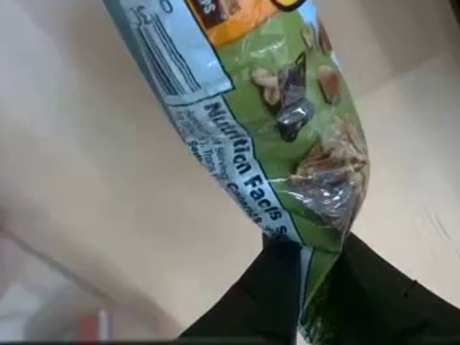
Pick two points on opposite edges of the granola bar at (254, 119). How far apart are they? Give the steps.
Actual span ≈ 3.2 cm
Edge pixels: (193, 153), (341, 74)
Apparent span = √((341 − 193)² + (153 − 74)²) = 168 px
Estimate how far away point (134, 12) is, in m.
0.066
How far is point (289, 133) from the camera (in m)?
0.077
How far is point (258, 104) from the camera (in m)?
0.073
